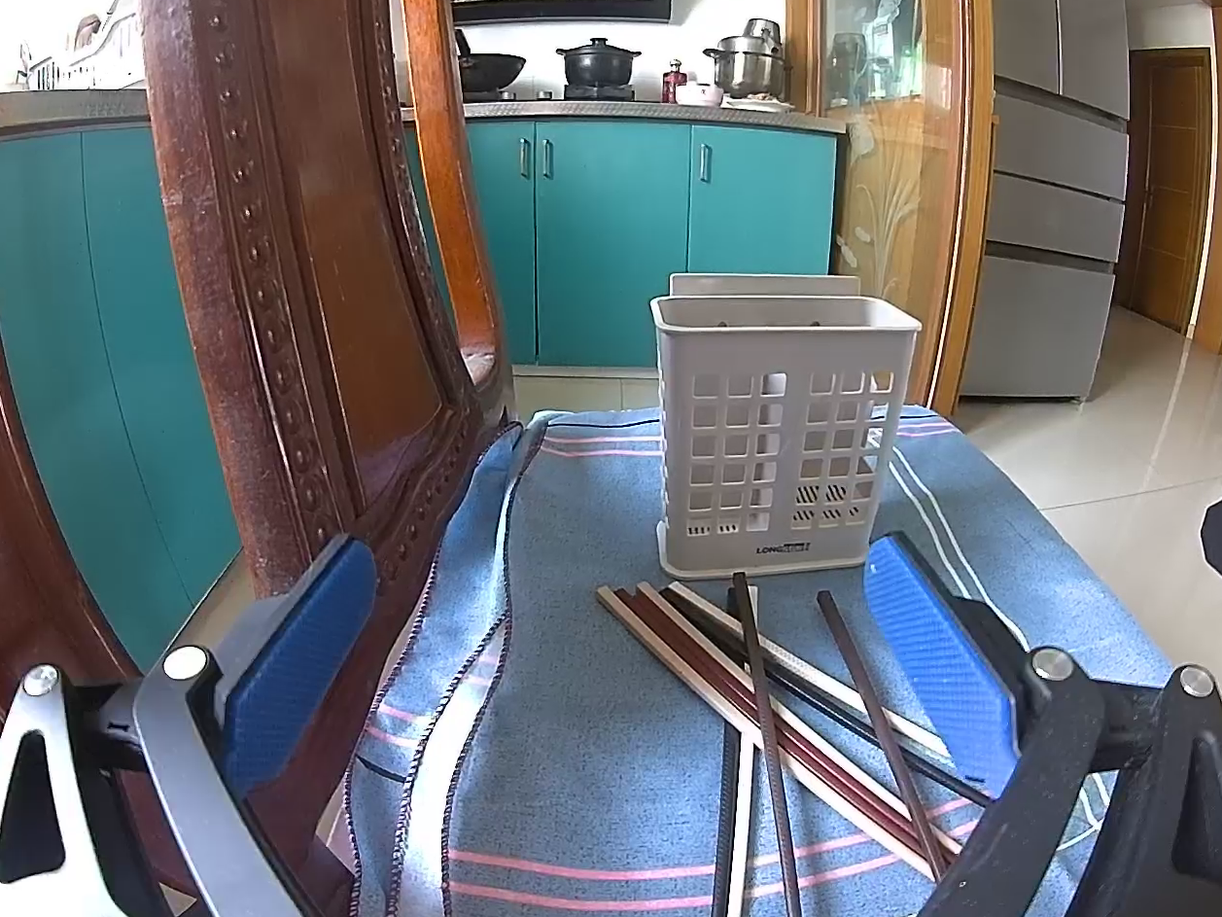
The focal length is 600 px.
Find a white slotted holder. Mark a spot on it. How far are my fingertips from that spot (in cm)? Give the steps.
Where the fingertips would meet: pixel (618, 527), depth ≈ 13.1 cm
White slotted holder: pixel (781, 426), depth ≈ 30.7 cm
Ahead = object depth - fingertip depth = 30.7 - 13.1 = 17.6 cm
Right of the fingertips ≈ 8.5 cm
Down from the fingertips ≈ -0.6 cm
Distance = √(ahead² + right² + down²) = √(17.6² + 8.5² + (-0.6)²) = 19.6 cm
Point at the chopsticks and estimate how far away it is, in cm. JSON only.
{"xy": [781, 673], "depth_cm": 26.2}
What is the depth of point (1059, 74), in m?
1.270
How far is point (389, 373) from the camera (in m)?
0.261
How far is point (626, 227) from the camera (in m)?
1.619
